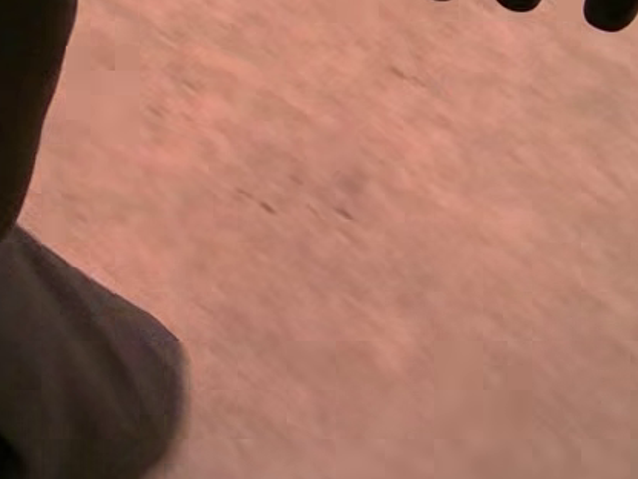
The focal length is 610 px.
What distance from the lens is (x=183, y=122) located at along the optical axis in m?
0.56

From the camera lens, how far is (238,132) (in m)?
0.57

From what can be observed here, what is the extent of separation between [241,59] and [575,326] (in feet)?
1.41

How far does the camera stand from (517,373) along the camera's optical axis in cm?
62.6

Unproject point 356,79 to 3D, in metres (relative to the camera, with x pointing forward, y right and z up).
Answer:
(0.570, 0.036, 0.153)

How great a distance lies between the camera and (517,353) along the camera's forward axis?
2.044ft

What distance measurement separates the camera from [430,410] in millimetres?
624

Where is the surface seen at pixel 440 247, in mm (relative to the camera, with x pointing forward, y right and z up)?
(600, 121, -8)

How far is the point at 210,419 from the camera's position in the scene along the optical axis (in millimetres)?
606

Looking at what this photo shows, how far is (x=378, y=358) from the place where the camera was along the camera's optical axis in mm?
612

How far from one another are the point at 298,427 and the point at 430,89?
1.177ft

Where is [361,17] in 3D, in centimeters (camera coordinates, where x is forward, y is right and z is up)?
(56.2, 4.0, 21.0)

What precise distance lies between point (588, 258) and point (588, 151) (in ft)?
0.36

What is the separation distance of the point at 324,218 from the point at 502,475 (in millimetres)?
332

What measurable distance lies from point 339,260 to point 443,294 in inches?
4.38

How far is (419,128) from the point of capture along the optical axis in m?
0.58

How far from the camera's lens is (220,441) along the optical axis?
61.0 cm

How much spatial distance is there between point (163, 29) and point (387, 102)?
0.718 feet
